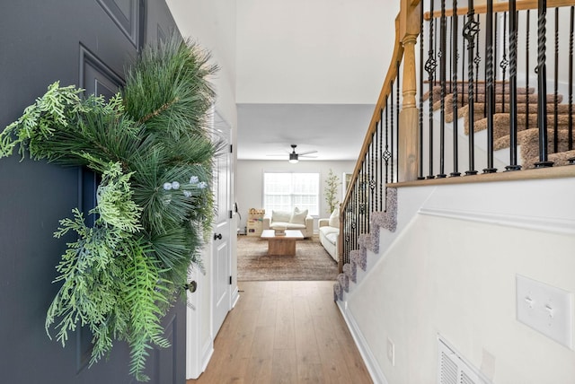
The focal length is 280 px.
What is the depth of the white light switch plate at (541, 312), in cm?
71.2
